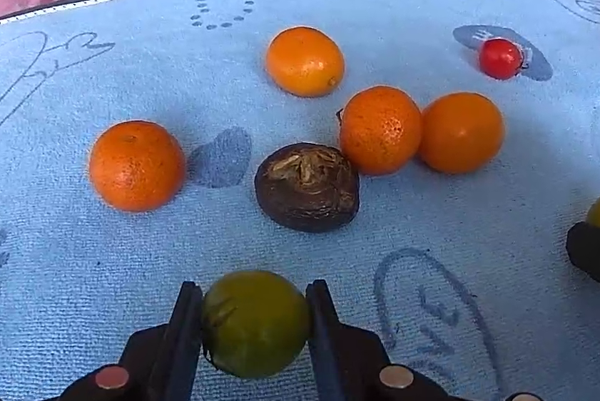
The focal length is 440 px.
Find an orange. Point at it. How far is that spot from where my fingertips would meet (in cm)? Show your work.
Where the fingertips would meet: at (253, 296), depth ≈ 13.1 cm
Orange: at (137, 166), depth ≈ 16.3 cm
Ahead = object depth - fingertip depth = 16.3 - 13.1 = 3.2 cm
Right of the fingertips ≈ -4.4 cm
Down from the fingertips ≈ -4.1 cm
Distance = √(ahead² + right² + down²) = √(3.2² + (-4.4)² + (-4.1)²) = 6.8 cm
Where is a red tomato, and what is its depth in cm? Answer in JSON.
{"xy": [501, 56], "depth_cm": 22.3}
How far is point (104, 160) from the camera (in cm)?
16.4
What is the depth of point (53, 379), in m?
0.129
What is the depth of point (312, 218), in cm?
16.0
